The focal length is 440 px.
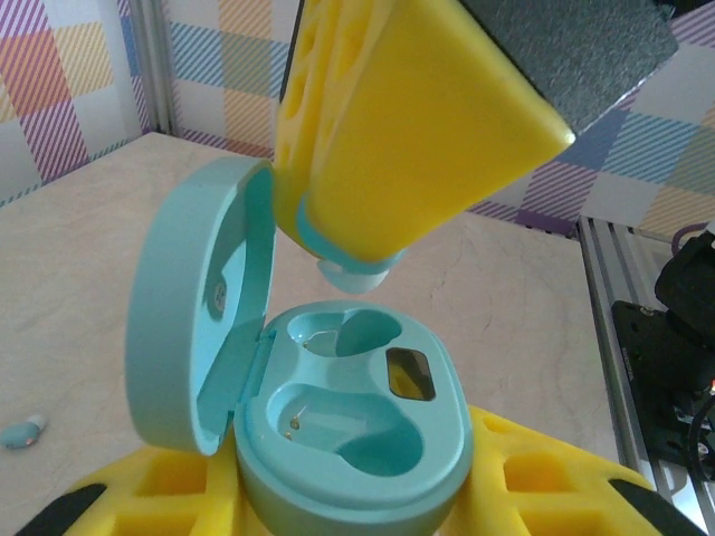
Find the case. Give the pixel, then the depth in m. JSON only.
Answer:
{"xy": [358, 419], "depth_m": 0.074}

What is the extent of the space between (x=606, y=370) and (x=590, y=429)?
0.093m

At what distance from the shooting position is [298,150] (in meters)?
0.078

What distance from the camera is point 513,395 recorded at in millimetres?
393

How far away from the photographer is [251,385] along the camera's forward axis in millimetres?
75

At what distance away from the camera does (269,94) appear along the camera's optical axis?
72.5cm

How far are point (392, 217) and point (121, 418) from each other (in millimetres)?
343

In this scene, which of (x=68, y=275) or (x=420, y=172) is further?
(x=68, y=275)

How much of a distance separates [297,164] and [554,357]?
43.0cm

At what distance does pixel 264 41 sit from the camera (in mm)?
680

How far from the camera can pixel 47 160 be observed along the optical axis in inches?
23.74

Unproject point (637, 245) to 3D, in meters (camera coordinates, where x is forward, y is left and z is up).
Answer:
(0.627, -0.413, 0.035)

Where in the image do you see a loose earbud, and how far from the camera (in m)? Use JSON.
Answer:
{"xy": [22, 430], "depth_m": 0.304}

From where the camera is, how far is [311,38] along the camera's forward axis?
0.295 ft

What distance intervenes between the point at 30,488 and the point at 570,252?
61.8 cm

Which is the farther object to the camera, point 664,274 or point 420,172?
point 664,274

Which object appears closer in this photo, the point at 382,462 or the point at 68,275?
the point at 382,462

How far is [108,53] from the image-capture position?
0.659m

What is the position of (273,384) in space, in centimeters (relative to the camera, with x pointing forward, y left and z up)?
(7.5, 1.3, -2.0)
